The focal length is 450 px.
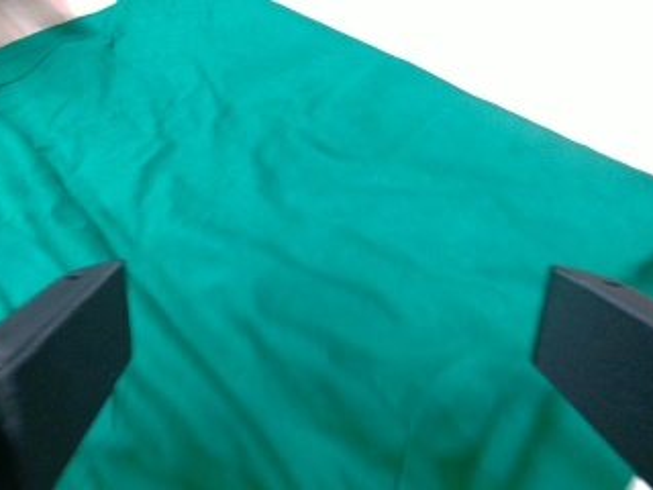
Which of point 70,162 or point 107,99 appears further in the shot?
point 107,99

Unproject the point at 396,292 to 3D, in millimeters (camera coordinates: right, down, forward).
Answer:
(24, 17, 158)

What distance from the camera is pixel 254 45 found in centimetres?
25.2

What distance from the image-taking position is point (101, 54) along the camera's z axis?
244mm

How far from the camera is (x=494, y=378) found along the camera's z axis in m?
0.14

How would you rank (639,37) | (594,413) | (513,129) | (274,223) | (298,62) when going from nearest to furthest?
1. (594,413)
2. (274,223)
3. (513,129)
4. (298,62)
5. (639,37)

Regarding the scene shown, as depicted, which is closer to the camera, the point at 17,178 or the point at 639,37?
the point at 17,178

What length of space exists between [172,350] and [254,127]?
11.4 centimetres

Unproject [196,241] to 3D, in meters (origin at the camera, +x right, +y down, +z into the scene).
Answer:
(-0.050, -0.001, 0.168)

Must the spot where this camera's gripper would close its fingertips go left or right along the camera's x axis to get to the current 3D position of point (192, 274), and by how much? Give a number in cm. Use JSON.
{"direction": "left", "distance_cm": 4.8}

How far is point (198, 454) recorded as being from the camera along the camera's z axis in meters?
0.12

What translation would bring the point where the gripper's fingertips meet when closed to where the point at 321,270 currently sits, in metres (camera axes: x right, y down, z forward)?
(-0.001, 0.003, 0.050)

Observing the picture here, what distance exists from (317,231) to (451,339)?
62 millimetres

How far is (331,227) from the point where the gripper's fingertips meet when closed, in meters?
0.06

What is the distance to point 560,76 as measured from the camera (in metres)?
0.24

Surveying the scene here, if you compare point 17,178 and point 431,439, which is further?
point 17,178

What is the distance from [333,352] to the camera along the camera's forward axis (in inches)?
5.65

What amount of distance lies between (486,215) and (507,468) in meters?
0.09

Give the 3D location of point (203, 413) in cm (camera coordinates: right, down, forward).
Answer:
(-3.7, 5.1, 13.1)

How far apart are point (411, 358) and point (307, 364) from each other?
3.3 centimetres

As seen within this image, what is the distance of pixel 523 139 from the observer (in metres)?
0.21

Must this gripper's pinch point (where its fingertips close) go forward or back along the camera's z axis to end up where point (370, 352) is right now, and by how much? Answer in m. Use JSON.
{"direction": "forward", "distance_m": 0.032}

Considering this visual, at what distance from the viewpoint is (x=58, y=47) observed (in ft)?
0.81

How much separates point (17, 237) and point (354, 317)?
0.443ft

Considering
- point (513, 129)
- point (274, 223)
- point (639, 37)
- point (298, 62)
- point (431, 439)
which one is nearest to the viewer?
point (431, 439)

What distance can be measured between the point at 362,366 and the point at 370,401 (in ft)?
0.04

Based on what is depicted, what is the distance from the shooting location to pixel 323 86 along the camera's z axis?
0.23 meters
